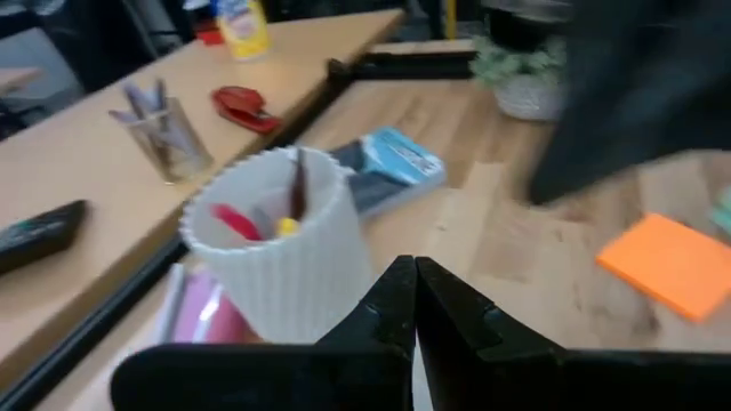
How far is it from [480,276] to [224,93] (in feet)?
1.772

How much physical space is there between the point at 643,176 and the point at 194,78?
955 mm

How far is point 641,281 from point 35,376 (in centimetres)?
49.7

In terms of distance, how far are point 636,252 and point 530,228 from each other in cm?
8.3

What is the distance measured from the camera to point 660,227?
0.306m

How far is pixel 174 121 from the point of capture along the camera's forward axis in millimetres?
516

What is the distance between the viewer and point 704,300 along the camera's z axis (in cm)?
25.5

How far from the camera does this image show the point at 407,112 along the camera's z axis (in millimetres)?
564

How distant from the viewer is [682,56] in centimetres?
10.4

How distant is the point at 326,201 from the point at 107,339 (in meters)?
0.263

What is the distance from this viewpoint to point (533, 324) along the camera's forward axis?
273 millimetres

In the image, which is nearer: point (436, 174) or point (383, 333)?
point (383, 333)

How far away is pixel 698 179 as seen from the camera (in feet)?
1.127

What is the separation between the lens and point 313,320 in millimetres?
271

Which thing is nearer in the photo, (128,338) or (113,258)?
(128,338)

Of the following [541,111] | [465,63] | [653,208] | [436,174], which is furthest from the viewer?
[465,63]

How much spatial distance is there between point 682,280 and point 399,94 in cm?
46.0

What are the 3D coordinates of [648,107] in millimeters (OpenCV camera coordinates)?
(81, -29, 106)

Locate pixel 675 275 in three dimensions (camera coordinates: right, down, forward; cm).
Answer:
(22.8, 4.9, 27.2)

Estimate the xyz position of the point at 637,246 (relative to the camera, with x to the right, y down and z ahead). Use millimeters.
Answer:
(219, 30, 298)

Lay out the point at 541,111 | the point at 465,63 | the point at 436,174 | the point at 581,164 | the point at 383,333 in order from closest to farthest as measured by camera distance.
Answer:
1. the point at 383,333
2. the point at 581,164
3. the point at 436,174
4. the point at 541,111
5. the point at 465,63

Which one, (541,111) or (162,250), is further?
(541,111)

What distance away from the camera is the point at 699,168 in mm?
354
